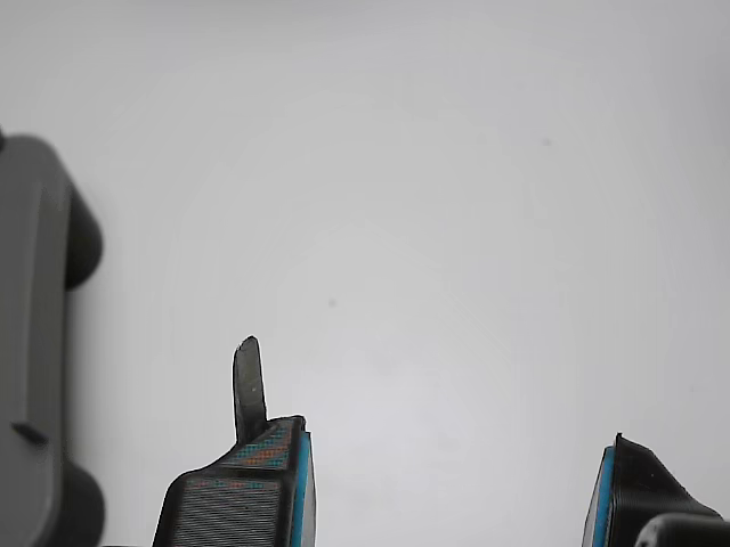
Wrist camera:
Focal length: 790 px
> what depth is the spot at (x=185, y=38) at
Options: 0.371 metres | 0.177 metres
0.371 metres
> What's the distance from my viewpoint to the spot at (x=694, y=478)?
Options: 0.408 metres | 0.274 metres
0.274 metres
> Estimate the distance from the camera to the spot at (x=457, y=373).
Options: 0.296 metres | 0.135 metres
0.296 metres
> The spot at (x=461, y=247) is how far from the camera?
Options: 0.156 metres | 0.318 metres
0.318 metres
